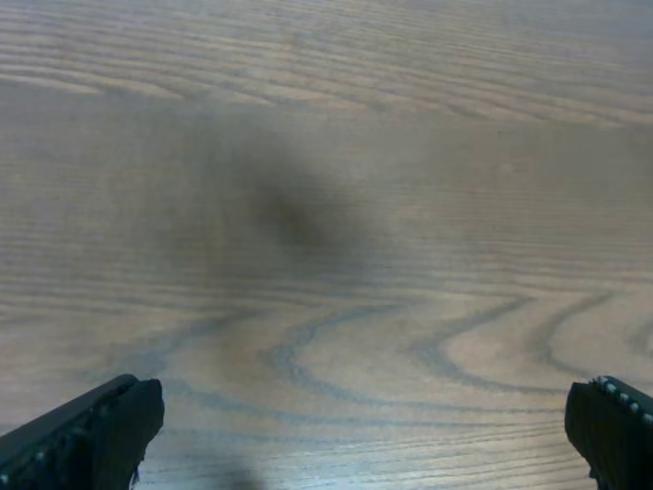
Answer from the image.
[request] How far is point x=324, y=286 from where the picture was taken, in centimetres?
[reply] around 33.6 centimetres
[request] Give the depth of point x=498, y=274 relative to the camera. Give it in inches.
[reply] around 14.1 inches
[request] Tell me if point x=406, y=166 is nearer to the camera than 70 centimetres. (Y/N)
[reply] Y
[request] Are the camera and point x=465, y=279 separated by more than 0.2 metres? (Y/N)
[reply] Y
